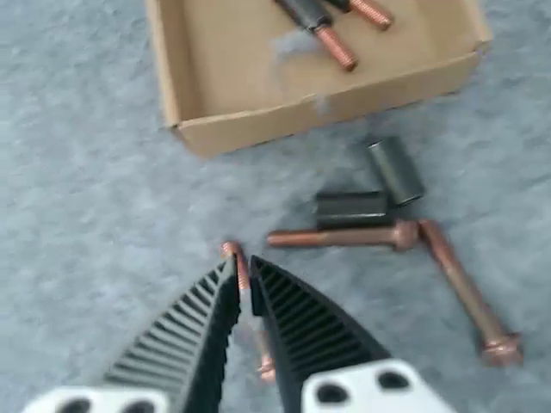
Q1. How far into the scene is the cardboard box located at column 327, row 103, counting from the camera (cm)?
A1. Roughly 18.2 cm.

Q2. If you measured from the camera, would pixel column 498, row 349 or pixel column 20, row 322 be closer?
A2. Pixel column 498, row 349.

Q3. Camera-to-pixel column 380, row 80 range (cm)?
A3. Roughly 17.3 cm.

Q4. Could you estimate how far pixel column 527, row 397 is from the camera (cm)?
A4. Roughly 17.0 cm.

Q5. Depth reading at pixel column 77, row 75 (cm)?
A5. Roughly 22.8 cm.

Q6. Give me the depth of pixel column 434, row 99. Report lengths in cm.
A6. Roughly 19.3 cm.

